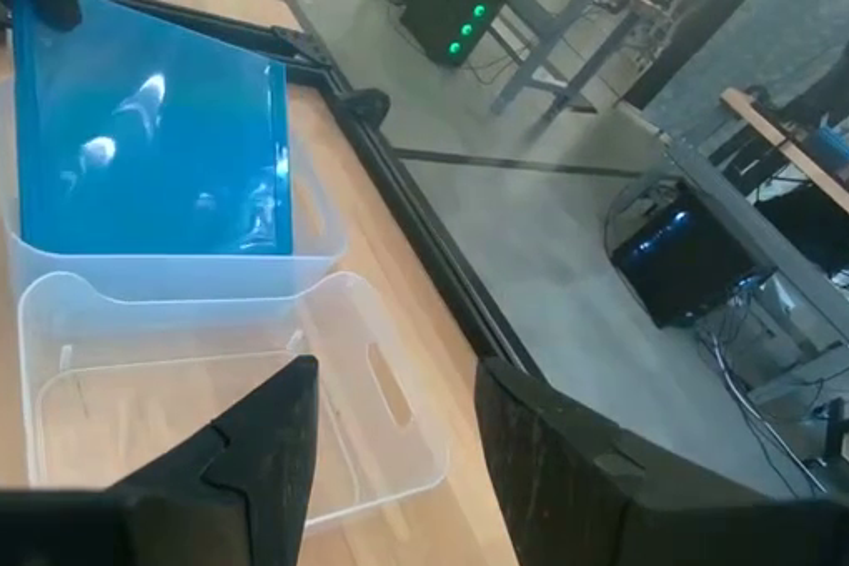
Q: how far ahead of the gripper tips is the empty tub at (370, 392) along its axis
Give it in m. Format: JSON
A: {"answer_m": 0.256}
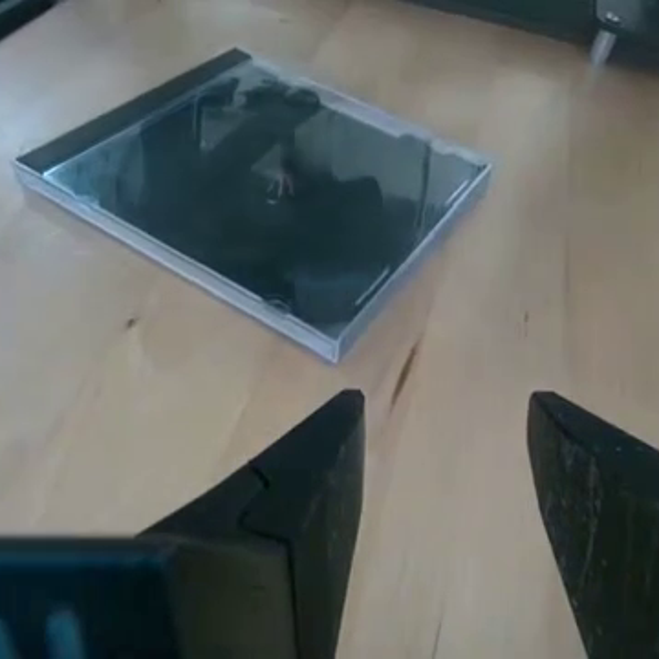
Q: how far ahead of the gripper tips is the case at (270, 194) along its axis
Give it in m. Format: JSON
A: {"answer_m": 0.147}
